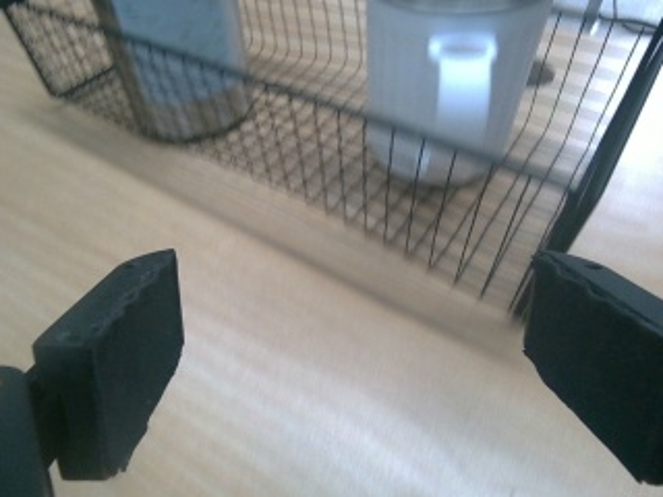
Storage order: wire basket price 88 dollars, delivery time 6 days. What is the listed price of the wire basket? 88 dollars
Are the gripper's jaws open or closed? They are open.
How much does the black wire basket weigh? I can't tell its weight from the photo.
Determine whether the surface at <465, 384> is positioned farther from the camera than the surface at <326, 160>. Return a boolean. False
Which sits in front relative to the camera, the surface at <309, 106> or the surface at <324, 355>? The surface at <324, 355>
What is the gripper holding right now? The gripper isn't holding anything.
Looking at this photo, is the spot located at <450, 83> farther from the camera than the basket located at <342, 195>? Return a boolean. False
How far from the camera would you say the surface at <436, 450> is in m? About 0.171 m
